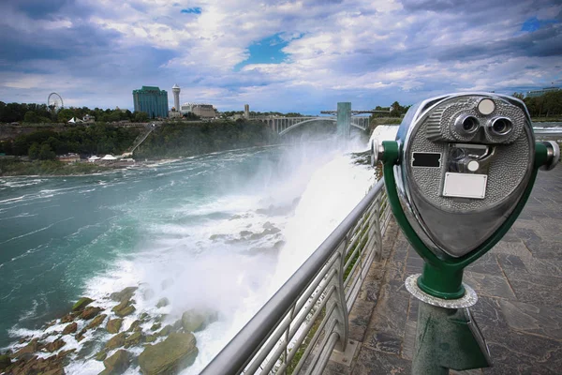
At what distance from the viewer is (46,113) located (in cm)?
6091

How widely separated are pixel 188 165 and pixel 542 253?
42.9 m

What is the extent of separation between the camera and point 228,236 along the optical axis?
688 inches

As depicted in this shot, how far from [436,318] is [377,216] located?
1682mm

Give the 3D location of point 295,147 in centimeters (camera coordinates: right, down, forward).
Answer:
(250, -685, 5731)

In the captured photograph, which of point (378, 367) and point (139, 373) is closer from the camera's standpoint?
point (378, 367)

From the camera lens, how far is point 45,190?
31500 mm

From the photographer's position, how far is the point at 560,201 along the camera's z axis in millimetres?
4969

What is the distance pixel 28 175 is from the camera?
1561 inches

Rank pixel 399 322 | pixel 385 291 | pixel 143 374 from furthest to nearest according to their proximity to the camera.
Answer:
pixel 143 374 → pixel 385 291 → pixel 399 322

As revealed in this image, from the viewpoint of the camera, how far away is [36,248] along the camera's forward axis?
61.1 ft

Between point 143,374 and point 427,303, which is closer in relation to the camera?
point 427,303

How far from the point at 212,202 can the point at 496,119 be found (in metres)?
25.7

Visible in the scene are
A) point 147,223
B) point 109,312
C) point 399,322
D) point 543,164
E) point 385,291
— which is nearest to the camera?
point 543,164

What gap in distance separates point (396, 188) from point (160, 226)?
2126 centimetres

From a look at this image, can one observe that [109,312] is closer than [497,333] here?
No

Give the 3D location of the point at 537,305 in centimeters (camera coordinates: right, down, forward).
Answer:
(177, 81, 231)

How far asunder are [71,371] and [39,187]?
30330 millimetres

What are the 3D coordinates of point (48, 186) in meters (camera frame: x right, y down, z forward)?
(-23.44, -0.14, 33.56)

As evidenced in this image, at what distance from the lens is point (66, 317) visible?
12.2 meters

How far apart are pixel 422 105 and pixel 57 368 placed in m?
12.4

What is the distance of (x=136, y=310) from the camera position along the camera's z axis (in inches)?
476

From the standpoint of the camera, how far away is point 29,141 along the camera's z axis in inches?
1724
